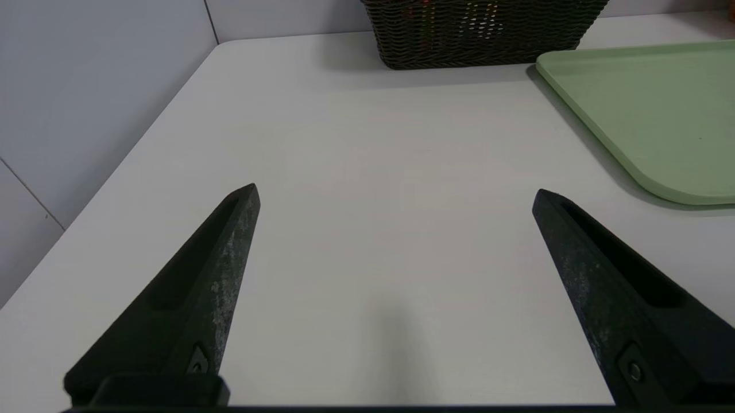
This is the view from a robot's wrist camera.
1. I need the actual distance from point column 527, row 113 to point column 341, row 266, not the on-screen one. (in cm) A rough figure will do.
25 centimeters
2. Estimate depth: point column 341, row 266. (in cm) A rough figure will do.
23 centimeters
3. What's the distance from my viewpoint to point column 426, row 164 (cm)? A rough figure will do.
31 centimeters
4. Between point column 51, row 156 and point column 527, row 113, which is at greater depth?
Point column 527, row 113
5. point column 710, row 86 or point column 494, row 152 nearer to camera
Point column 494, row 152
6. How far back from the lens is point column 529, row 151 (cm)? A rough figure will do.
31 centimeters
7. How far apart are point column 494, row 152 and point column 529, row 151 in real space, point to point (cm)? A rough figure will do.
3 centimeters
